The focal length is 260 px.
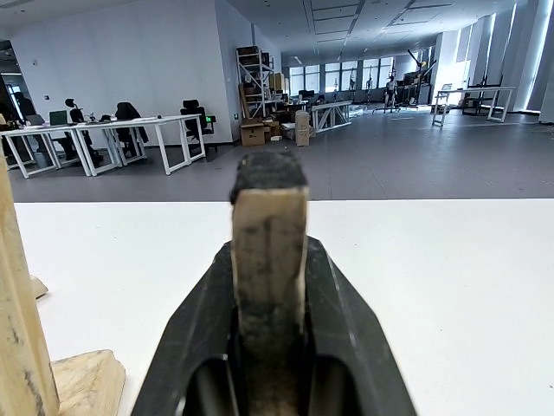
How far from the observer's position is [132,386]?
0.442ft

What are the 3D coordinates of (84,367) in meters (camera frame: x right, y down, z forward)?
(-0.094, 0.071, 0.129)

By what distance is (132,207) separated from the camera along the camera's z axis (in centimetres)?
37.1

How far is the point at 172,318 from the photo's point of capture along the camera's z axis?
2.46 inches

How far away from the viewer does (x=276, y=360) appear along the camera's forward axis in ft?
0.20

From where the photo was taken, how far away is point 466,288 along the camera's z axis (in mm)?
193

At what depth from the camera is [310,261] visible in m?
0.07

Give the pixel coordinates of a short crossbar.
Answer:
(269, 251)

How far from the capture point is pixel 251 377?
2.44 inches

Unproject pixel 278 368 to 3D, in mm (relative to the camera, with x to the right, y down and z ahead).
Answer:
(1, 33, 61)

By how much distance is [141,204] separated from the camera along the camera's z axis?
37.4cm
